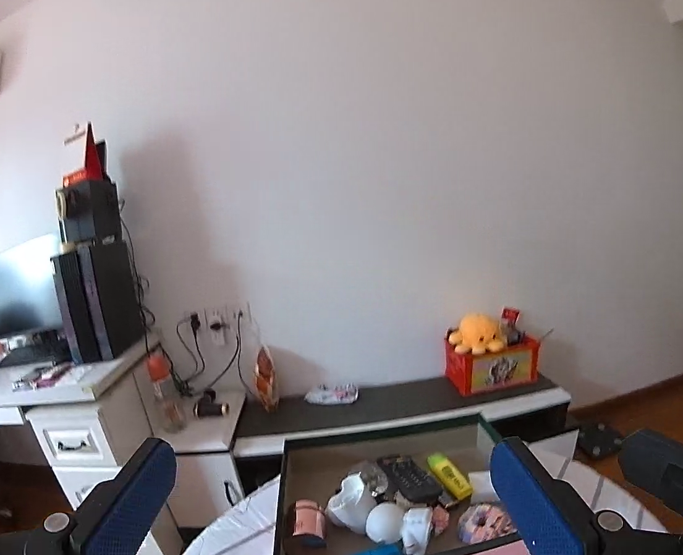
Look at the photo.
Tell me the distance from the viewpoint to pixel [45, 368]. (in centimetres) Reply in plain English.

Around 97 cm.

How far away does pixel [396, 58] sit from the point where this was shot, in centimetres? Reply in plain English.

Roughly 133 cm from the viewpoint.

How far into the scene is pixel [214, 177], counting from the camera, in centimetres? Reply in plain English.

131 cm from the camera.

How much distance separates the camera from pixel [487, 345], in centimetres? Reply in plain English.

Depth: 125 cm.

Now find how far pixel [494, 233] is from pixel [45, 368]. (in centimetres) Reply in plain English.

About 173 cm.

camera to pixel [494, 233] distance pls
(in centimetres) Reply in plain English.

It's roughly 143 cm from the lens.

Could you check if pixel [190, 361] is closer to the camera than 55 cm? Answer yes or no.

No.

